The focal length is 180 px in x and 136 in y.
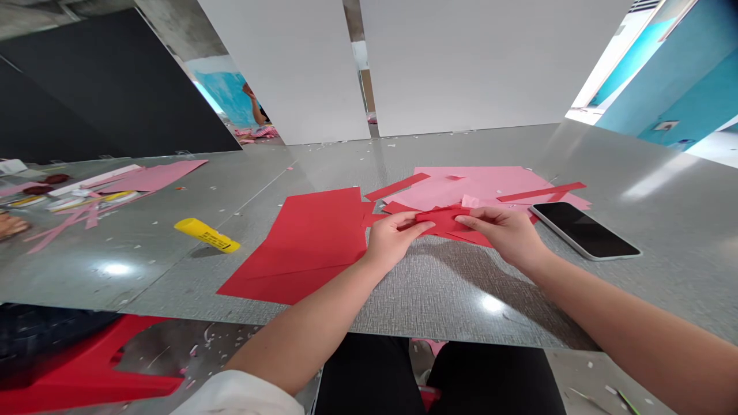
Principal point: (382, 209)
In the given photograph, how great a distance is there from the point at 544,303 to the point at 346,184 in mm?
510

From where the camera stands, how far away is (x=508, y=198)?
40.4cm

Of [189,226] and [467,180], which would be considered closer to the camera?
[189,226]

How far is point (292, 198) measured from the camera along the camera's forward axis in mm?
504

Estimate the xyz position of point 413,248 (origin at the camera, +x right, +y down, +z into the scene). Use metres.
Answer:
(0.055, 0.094, 0.325)

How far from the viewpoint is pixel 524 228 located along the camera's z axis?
21.1 cm

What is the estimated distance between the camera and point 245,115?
14.115ft

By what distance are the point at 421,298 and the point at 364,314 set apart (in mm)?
82

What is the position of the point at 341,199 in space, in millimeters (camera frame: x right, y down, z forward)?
(-110, -30, 475)

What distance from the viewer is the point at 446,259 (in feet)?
0.987

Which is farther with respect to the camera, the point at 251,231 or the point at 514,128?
the point at 514,128

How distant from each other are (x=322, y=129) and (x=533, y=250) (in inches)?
37.72

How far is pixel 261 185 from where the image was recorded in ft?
1.962

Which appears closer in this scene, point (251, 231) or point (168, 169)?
point (251, 231)

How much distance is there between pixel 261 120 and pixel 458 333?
79.31 inches

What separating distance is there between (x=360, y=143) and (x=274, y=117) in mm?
410

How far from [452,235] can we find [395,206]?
0.153 meters

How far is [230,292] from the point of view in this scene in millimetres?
292

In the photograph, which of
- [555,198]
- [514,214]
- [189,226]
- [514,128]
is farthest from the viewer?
[514,128]

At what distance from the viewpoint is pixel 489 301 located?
242mm

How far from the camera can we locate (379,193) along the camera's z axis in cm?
48.1

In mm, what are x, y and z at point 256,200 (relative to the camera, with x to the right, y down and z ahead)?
(-364, -29, 519)

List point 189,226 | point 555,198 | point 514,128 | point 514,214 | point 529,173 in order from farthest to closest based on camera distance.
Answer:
point 514,128 → point 529,173 → point 555,198 → point 189,226 → point 514,214
